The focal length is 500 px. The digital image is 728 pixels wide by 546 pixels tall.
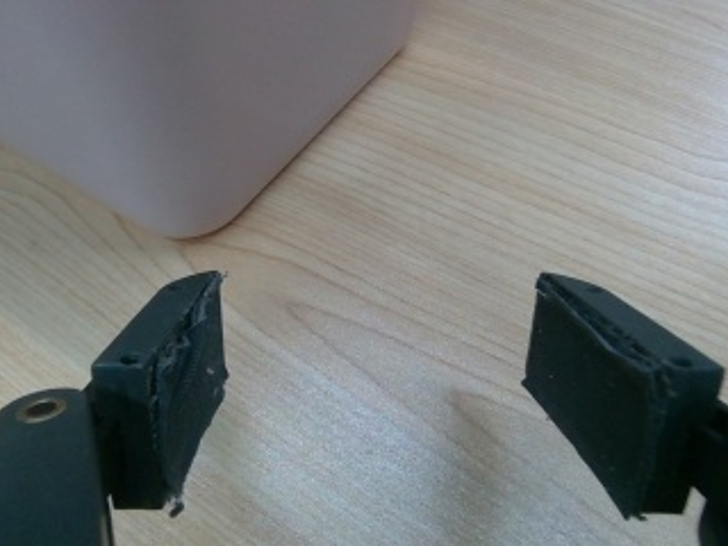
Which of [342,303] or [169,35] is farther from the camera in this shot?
[342,303]

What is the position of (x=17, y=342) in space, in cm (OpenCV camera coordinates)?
(-9.4, 1.9, 12.8)

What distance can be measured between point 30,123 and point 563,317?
0.146 meters

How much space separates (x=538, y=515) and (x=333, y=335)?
64mm

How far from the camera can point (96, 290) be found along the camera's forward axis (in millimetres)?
138

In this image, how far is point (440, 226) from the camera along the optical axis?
0.517 feet

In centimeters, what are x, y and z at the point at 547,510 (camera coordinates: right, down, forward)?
(4.1, 5.4, 11.4)

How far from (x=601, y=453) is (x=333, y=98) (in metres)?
0.135

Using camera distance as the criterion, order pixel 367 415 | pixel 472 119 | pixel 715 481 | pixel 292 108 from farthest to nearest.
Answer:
pixel 472 119, pixel 292 108, pixel 367 415, pixel 715 481

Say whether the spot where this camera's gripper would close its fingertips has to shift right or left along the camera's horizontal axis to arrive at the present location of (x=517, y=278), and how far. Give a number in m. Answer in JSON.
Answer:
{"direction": "right", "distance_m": 0.043}

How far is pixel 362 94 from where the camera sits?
190mm

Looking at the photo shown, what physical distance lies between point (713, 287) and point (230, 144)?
0.145 metres

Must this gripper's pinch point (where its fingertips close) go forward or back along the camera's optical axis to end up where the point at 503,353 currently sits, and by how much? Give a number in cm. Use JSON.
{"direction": "forward", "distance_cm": 2.2}

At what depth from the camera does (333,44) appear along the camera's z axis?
15.2 centimetres

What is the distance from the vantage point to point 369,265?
0.148 metres

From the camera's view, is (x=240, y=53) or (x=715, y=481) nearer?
(x=715, y=481)

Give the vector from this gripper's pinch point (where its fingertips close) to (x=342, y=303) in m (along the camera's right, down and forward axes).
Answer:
(-0.008, 0.002, 0.028)

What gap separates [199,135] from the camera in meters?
0.121

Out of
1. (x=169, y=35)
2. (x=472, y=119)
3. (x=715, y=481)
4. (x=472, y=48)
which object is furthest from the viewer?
(x=472, y=48)

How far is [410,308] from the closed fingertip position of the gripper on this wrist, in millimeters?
31

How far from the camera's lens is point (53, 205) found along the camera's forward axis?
6.05 inches

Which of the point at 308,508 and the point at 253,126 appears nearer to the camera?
the point at 308,508

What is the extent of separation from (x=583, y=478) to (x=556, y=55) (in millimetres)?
169

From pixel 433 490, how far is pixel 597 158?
0.128m

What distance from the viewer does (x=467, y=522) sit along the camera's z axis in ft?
0.367

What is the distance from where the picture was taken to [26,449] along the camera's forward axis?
0.053 meters

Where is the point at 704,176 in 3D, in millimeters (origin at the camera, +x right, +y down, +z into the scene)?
(116, -33, 175)
